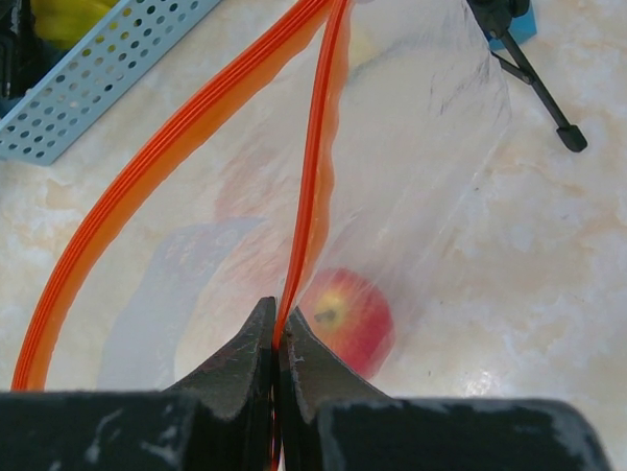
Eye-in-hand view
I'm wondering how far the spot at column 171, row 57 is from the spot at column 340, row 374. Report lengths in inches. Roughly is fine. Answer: approx. 16in
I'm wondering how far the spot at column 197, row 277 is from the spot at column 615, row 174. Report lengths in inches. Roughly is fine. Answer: approx. 13in
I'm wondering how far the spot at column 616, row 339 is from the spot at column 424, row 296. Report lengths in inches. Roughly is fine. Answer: approx. 5in
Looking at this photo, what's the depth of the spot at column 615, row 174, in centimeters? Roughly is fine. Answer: approx. 34cm
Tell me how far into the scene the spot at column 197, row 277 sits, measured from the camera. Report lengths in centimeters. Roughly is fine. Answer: approx. 39cm
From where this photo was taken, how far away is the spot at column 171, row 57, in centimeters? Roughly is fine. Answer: approx. 41cm
